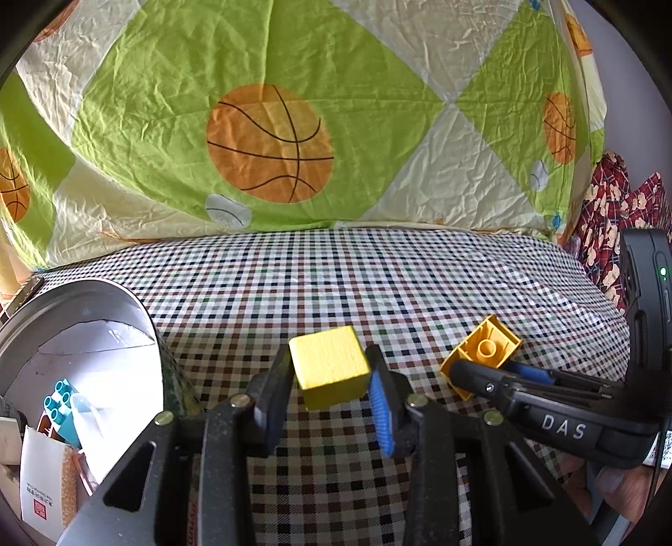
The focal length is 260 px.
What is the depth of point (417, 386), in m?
0.169
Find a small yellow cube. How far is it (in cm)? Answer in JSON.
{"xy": [332, 368], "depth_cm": 9.8}
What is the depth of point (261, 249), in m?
0.317
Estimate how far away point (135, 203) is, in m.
0.279
